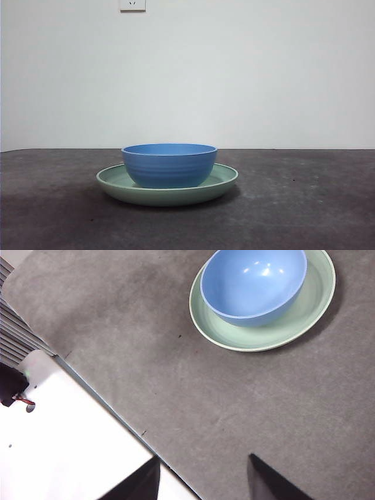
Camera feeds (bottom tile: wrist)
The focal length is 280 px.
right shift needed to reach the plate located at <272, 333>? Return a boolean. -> True
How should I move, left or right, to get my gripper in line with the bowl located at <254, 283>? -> right
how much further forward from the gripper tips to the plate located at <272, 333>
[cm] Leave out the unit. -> 28.4
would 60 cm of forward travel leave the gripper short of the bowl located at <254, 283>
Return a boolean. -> False
